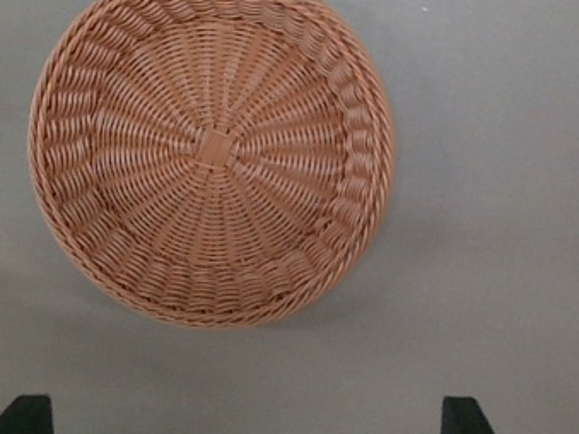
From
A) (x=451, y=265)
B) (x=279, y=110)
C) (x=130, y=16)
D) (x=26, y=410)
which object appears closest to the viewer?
(x=26, y=410)

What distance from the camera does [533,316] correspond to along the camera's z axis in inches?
23.90

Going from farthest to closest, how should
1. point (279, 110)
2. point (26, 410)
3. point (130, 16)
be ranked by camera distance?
point (279, 110)
point (130, 16)
point (26, 410)

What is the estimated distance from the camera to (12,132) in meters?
0.585

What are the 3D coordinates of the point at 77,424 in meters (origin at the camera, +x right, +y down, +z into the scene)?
(-0.203, 0.199, 0.645)

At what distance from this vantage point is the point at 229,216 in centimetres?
58.3

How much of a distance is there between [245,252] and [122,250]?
10.7 centimetres

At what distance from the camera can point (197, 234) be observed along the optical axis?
0.587 meters

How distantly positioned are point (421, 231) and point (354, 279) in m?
0.074

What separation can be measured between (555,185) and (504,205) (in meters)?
0.048

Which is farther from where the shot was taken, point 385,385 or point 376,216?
point 385,385

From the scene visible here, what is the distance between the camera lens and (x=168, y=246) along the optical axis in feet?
1.936

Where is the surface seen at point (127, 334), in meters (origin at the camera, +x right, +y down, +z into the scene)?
(-0.151, 0.109, 0.623)

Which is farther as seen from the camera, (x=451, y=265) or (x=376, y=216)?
(x=451, y=265)

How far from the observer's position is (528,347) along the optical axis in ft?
2.013

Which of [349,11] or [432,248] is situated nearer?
[349,11]

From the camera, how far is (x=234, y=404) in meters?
0.635

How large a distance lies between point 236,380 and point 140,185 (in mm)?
204

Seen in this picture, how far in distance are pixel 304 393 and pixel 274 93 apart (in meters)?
0.282

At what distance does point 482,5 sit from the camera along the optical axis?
54.8cm

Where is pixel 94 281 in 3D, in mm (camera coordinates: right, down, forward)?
(-161, 53, 553)

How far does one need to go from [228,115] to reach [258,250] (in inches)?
4.75

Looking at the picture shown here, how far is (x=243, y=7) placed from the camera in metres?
0.530
